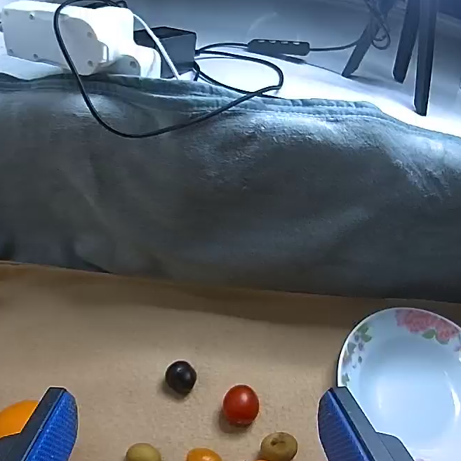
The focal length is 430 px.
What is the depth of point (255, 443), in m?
0.341
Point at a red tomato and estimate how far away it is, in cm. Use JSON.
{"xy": [240, 405], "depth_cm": 34.0}
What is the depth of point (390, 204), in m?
0.331
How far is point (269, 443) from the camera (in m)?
0.320
